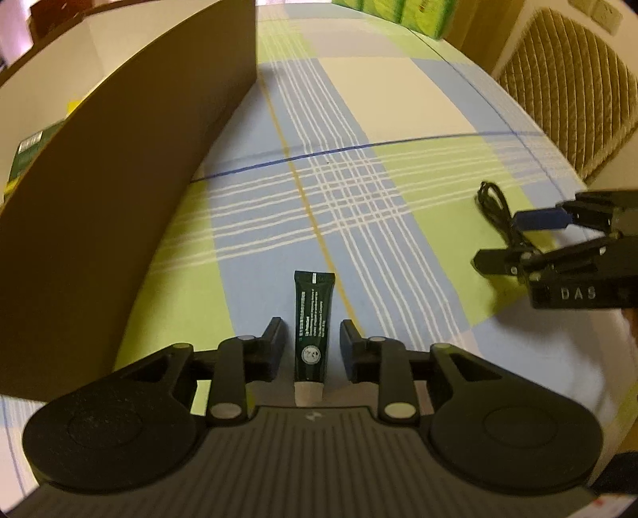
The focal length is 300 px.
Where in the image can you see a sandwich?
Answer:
No sandwich in view, so I can't say.
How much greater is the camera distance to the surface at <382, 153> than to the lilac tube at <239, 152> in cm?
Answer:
This image doesn't seem to have a lilac tube in it.
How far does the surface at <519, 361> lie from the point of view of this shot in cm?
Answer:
That's 16.6 cm.
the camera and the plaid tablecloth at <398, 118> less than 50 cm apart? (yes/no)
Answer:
yes
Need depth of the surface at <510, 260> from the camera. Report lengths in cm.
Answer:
About 16.5 cm from the camera.
